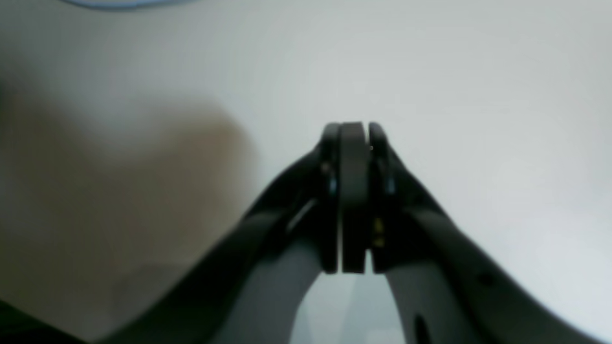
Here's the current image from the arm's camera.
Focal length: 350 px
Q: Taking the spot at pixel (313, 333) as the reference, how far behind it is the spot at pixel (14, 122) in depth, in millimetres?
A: 63
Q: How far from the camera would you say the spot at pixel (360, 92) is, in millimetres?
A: 195
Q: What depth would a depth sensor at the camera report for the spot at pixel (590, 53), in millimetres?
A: 169
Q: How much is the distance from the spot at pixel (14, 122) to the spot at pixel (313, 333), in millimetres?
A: 226
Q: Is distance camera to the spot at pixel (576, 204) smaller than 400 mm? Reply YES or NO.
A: YES
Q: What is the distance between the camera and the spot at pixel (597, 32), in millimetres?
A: 170
